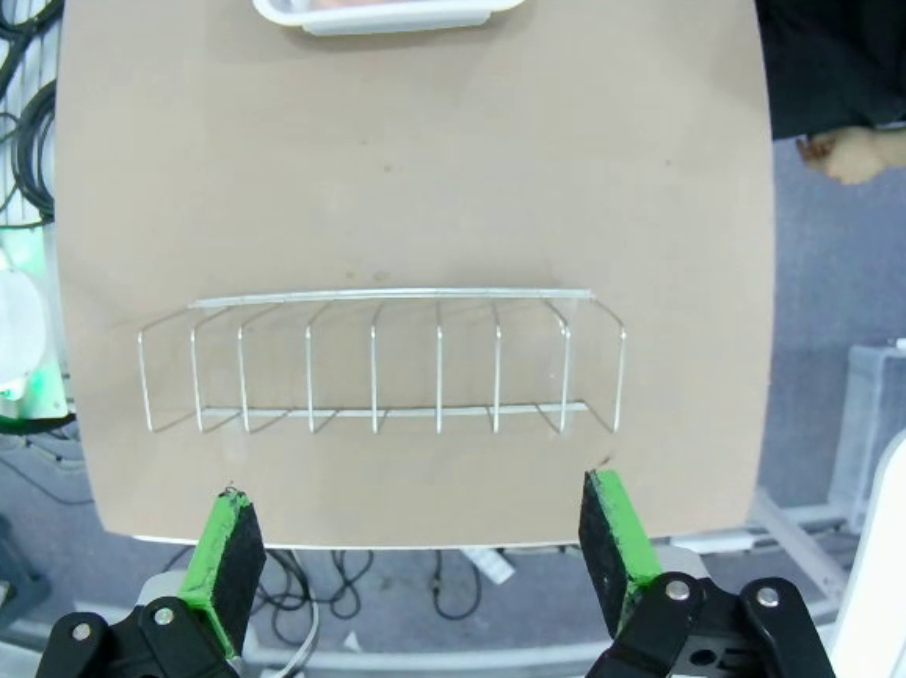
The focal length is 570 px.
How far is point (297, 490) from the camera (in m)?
0.448
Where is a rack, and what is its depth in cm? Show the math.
Location: (502, 313)
Edge pixels: (382, 288), (382, 429)
Size in pixels = 429 - 288 = 141 px
Actual size ~ 10.7 cm
Depth = focal length * actual size / size in pixels = 570 * 10.7 / 141 = 43.3 cm
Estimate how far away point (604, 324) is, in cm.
41.4
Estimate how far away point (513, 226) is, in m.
0.400
